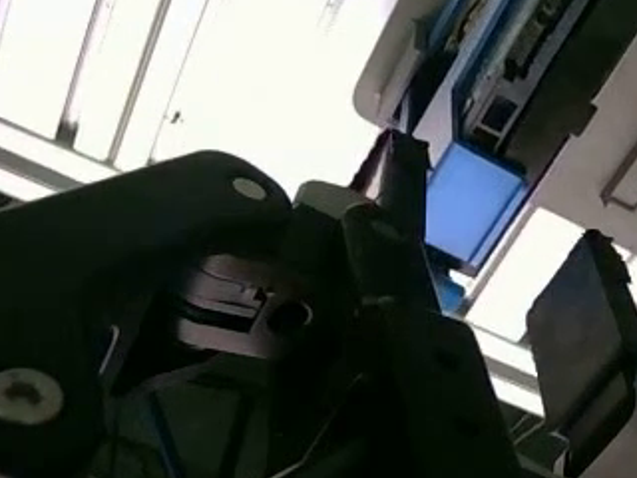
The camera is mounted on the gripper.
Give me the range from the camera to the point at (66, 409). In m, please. 0.072 m
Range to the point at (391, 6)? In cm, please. 32.2 cm
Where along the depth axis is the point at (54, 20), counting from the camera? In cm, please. 34.6 cm
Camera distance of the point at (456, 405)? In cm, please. 8.4 cm
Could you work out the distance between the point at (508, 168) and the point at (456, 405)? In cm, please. 10.8 cm
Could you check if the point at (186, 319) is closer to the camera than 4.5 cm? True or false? false
